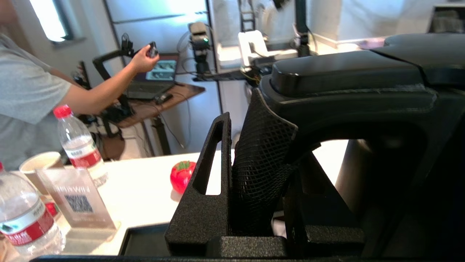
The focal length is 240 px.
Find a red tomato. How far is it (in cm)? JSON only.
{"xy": [183, 168], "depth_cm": 52.9}
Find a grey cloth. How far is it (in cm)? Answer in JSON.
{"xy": [33, 89], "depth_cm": 70.9}
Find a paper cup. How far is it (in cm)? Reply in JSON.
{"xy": [45, 160], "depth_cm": 55.7}
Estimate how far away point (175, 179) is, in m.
0.51
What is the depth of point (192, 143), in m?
2.00
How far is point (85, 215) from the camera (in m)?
0.45
